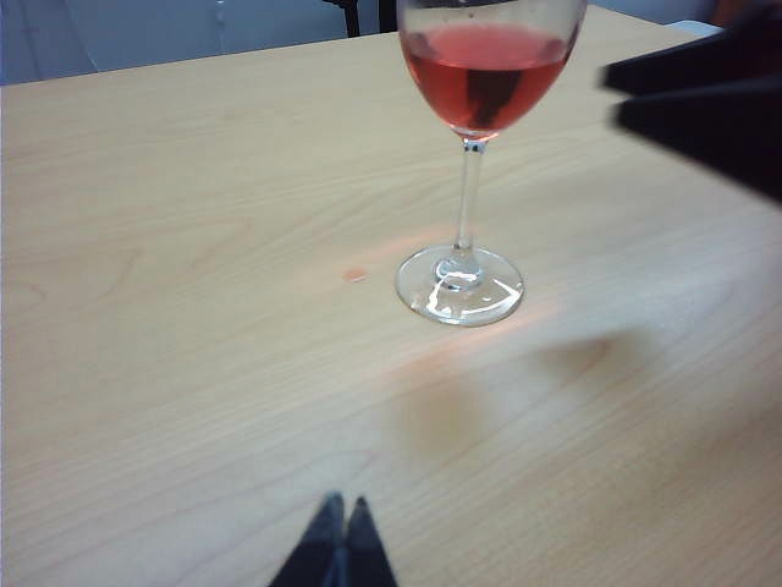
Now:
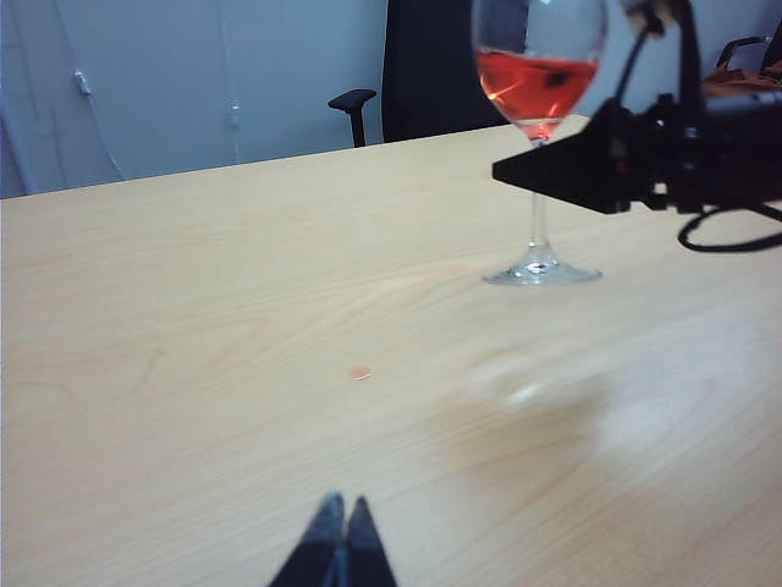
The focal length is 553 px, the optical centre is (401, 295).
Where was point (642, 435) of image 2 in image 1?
[657, 338]
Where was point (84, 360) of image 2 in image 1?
[56, 259]
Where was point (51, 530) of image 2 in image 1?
[24, 434]
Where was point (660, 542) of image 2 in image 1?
[675, 445]
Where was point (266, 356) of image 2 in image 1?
[253, 256]
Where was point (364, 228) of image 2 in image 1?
[359, 123]
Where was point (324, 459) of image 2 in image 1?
[316, 361]
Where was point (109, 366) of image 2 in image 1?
[83, 266]
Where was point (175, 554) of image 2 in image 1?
[157, 458]
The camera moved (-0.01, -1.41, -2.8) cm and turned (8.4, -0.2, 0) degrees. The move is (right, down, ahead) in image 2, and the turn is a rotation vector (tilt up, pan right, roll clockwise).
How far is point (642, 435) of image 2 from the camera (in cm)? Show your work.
In image 1: (657, 338)
Lens distortion: small
With the camera's turn undone = (657, 338) rotated by (-8.4, 0.2, 0) degrees = (665, 421)
Shift in x = 665 - 642 = 23 px
Pixels from centre = 665 - 401 = 264 px
Depth = (focal length × move right - pixels from centre × move ahead) / shift = (553 × (-0.01) - 264 × (-2.8)) / 23 = (-5.53 - (-739.2)) / 23 = 733.67 / 23 = 31.9 cm
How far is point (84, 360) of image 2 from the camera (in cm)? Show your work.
In image 1: (56, 259)
Lens distortion: small
With the camera's turn undone = (56, 259) rotated by (-8.4, 0.2, 0) degrees = (58, 340)
Shift in x = 58 - 84 = -26 px
Pixels from centre = 58 - 401 = -343 px
Depth = (focal length × move right - pixels from centre × move ahead) / shift = (553 × (-0.01) - (-343) × (-2.8)) / (-26) = (-5.53 - 960.4) / (-26) = -965.93 / (-26) = 37.2 cm
